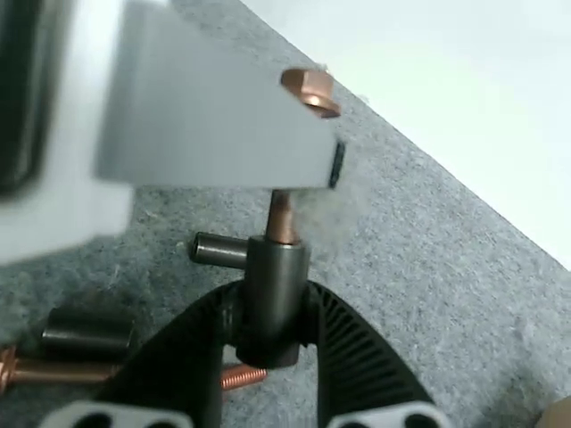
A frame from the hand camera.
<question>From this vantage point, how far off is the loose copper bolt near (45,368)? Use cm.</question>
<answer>15.4 cm or so.</answer>
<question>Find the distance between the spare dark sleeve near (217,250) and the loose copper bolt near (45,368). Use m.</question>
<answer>Close to 0.093 m.</answer>
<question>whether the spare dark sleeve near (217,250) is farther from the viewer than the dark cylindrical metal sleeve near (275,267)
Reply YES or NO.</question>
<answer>YES.</answer>
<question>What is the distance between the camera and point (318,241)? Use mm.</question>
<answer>It's 275 mm away.</answer>
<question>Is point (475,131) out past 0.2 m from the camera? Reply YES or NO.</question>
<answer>YES.</answer>
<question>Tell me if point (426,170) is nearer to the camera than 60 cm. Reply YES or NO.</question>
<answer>YES.</answer>
